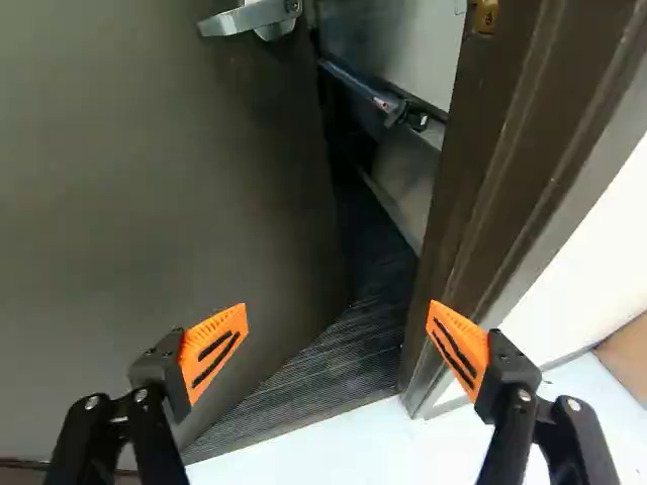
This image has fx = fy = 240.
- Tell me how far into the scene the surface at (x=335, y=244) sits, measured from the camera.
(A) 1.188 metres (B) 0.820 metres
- B
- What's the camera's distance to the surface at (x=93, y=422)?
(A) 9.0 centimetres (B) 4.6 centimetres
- A
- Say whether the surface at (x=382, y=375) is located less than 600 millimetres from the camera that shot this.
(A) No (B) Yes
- A
